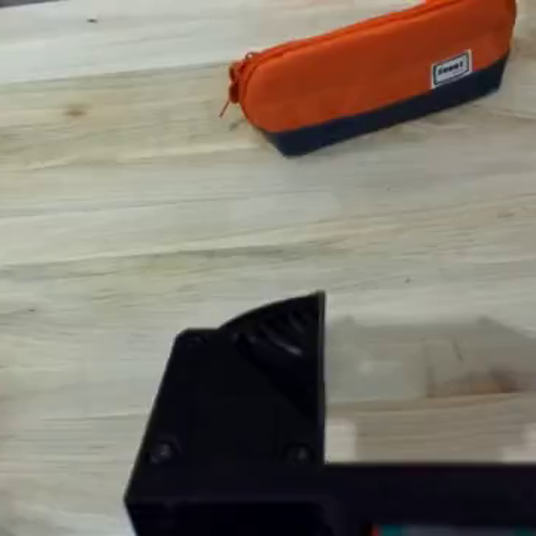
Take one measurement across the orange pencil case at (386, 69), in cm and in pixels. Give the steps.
Physical size ~ 23.0 cm
Edges: (244, 112), (511, 33)
Size in pixels = sqrt((511 - 244)**2 + (112 - 33)**2) = 278 px
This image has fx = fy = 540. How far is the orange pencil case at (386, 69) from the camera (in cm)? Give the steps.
Distance = focal length * physical size / size in pixels = 540 * 23.0 / 278 = 44.7 cm
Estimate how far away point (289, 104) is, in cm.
44.5
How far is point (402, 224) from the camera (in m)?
0.47
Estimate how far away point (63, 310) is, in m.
0.49
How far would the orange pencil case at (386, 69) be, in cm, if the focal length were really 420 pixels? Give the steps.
Distance = focal length * physical size / size in pixels = 420 * 23.0 / 278 = 34.7 cm
